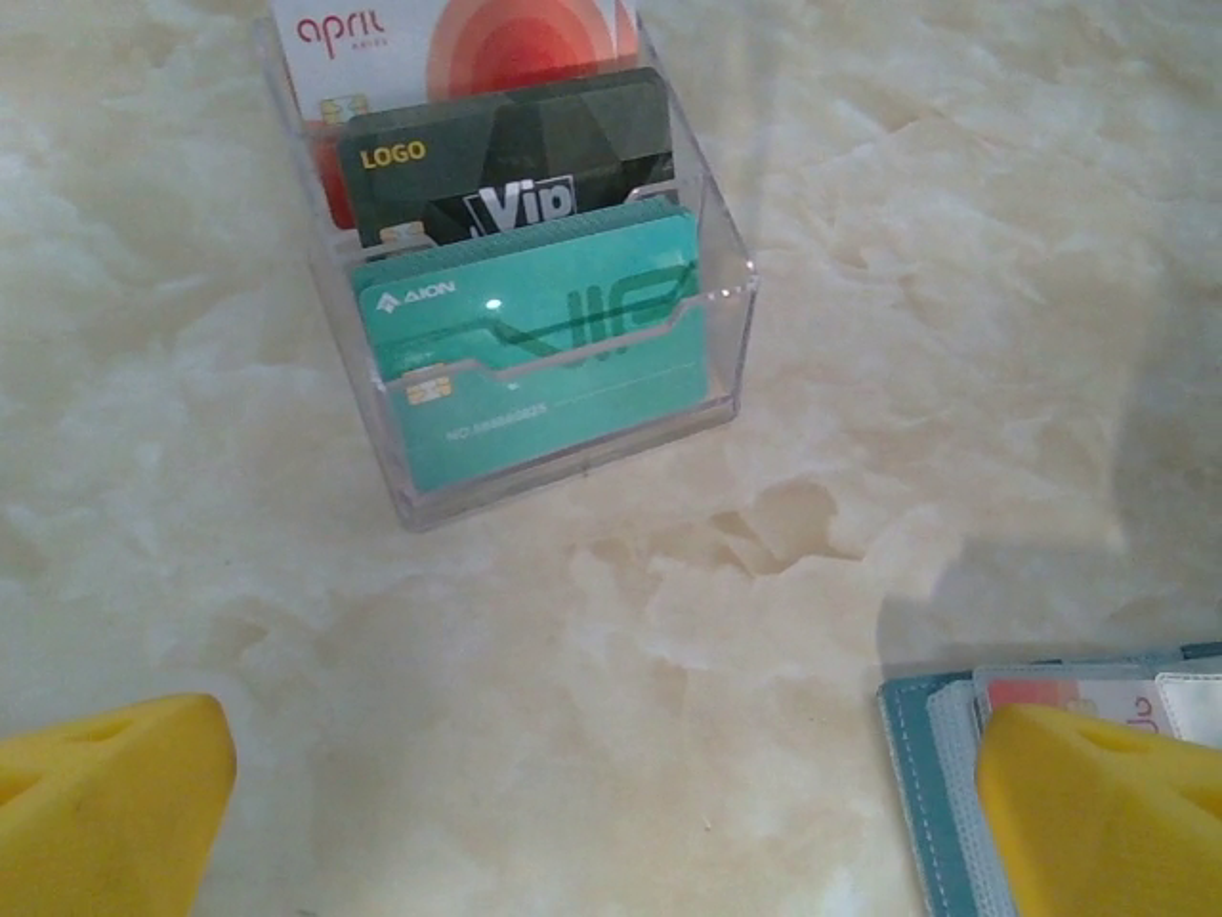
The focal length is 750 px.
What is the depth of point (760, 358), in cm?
24.4
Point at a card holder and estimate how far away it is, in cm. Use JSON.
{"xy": [596, 367], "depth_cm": 20.0}
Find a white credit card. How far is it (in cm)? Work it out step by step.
Location: (358, 56)
Edges: (287, 62), (617, 62)
Span in the image = 617 - 287 = 330 px
Actual span ≈ 8.5 cm
Distance from the camera = focal length × actual span / span in the image = 750 × 8.5 / 330 = 19.3 cm
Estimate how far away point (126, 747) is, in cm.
7.6
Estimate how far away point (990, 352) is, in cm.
26.1
